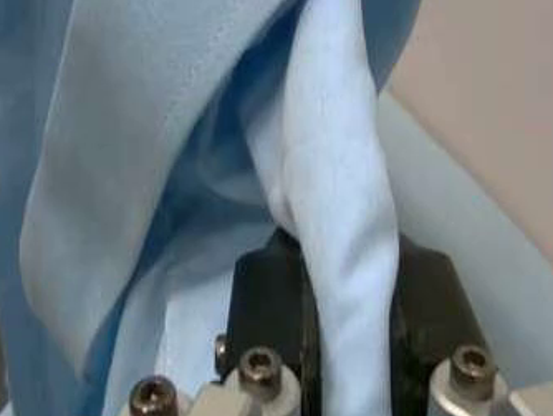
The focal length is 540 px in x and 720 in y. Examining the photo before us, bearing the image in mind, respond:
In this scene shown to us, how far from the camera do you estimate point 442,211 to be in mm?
660

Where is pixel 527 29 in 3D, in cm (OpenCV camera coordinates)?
(28.6, -15.2, 61.9)

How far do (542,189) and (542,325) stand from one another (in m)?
0.125

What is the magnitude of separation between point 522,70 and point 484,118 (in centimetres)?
6.2

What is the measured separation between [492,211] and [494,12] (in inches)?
7.05

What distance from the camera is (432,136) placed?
0.729 meters

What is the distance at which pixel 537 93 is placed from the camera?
62.6cm

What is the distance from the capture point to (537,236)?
2.157 feet

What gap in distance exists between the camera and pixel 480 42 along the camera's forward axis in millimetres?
659

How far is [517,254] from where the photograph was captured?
25.36 inches

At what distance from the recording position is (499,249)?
644 mm

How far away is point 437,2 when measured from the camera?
0.685 metres

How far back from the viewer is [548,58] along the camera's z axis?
0.610 m

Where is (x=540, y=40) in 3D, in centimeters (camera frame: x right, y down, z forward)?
(29.8, -14.1, 61.2)

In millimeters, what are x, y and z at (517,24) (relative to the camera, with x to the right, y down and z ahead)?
(277, -158, 625)
